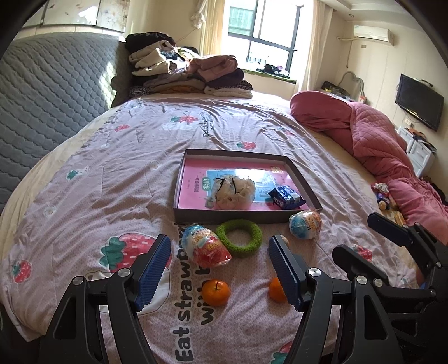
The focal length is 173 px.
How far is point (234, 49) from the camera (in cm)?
247.8
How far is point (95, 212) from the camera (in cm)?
28.0
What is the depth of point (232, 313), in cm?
19.4
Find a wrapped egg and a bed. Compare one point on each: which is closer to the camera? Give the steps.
Wrapped egg: pixel (207, 247), depth ≈ 21.8 cm
Bed: pixel (83, 174), depth ≈ 34.7 cm
Compare the depths: 21.8 < 34.7
Closer to the camera: wrapped egg
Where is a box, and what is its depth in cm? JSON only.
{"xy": [247, 217], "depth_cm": 30.6}
